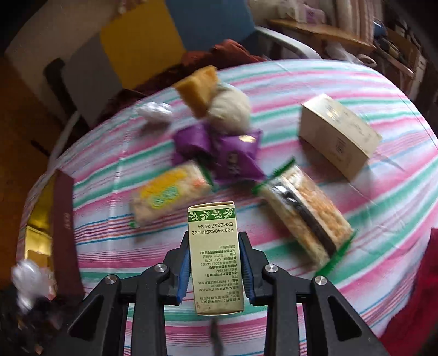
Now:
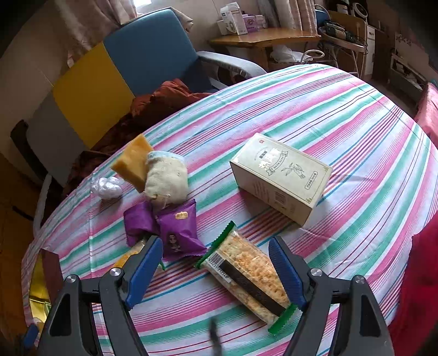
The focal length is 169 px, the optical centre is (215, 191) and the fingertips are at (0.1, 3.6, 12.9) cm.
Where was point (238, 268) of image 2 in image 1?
[300, 197]
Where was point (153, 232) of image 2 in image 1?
[209, 153]
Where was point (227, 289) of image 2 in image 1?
[282, 220]
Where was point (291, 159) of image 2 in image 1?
[352, 119]
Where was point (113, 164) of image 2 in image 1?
[179, 85]
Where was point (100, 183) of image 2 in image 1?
[150, 106]
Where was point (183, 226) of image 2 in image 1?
[248, 149]
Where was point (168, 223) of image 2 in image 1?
[232, 143]
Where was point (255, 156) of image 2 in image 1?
[324, 107]
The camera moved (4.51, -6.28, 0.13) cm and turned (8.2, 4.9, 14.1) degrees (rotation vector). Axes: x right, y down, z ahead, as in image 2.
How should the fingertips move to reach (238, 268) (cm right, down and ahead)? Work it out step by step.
In image 1: (300, 197)
Lens distortion: too large to triangulate
Depth by eye ≈ 14.3 cm
Right of the camera ≈ 2.1 cm
Down from the camera ≈ 7.1 cm
Offset = (right, down, depth) - fingertips = (2.1, 7.1, 14.3) - (0.1, 3.6, 12.9) = (2.0, 3.5, 1.4) cm
Would closing now pinch that exact spot? no
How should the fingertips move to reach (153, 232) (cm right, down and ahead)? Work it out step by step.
In image 1: (209, 153)
Lens distortion: too large to triangulate
Depth by eye ≈ 19.5 cm
Right of the camera ≈ -7.7 cm
Down from the camera ≈ 5.1 cm
Offset = (right, down, depth) - fingertips = (-7.7, 5.1, 19.5) - (0.1, 3.6, 12.9) = (-7.8, 1.5, 6.6) cm
Would closing now pinch that exact spot? no
